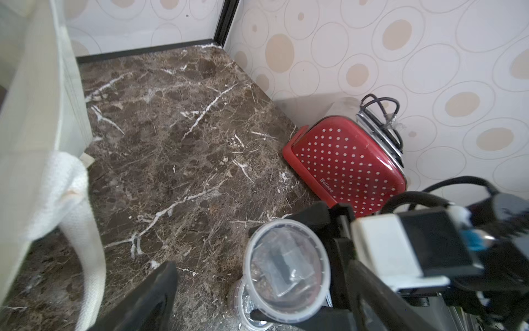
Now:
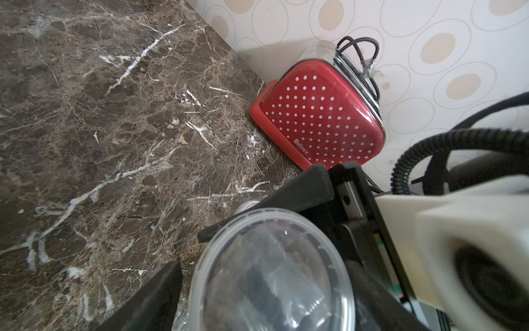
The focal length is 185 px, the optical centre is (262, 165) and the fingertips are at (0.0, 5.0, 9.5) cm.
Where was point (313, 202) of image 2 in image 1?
[317, 222]
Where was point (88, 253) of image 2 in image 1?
[163, 253]
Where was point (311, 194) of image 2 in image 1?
[316, 218]
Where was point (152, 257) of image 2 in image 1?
[202, 264]
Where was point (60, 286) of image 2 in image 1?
[146, 272]
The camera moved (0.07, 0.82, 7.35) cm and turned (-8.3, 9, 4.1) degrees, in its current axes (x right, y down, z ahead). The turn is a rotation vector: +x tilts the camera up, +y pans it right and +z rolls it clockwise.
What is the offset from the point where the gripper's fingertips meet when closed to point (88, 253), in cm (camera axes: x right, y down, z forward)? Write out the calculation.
Same point in image 1: (163, 253)
Lens distortion: small
Corrected for the turn = (163, 253) rotated by (8.3, -9, -4.1) degrees = (136, 237)
Disparity in x = 136 - 88 = 48 px
Pixels from centre = 136 - 262 = -126 px
Depth = (focal length × move right - pixels from centre × move ahead) / disparity = (185 × 0.07 - (-126) × 7.35) / 48 = (12.95 - (-926.1)) / 48 = 939.05 / 48 = 19.6 cm
Right of the camera ≈ -18.4 cm
Down from the camera ≈ 8.8 cm
From the fingertips = (right, down, depth) - fingertips = (-18.4, 8.8, 19.6) - (0.0, 5.0, 9.5) = (-18.4, 3.8, 10.1) cm
Between the fingers? no
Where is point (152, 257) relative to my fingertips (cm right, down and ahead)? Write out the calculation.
Same point in image 1: (202, 264)
Lens distortion: small
Corrected for the turn = (202, 264) rotated by (8.3, -9, -4.1) degrees = (180, 241)
Disparity in x = 180 - 152 = 28 px
Pixels from centre = 180 - 262 = -82 px
Depth = (focal length × move right - pixels from centre × move ahead) / disparity = (185 × 0.07 - (-82) × 7.35) / 28 = (12.95 - (-602.7)) / 28 = 615.65 / 28 = 22.0 cm
Right of the camera ≈ -13.1 cm
Down from the camera ≈ 10.3 cm
From the fingertips = (right, down, depth) - fingertips = (-13.1, 10.3, 22.0) - (0.0, 5.0, 9.5) = (-13.1, 5.3, 12.5) cm
Between the fingers? no
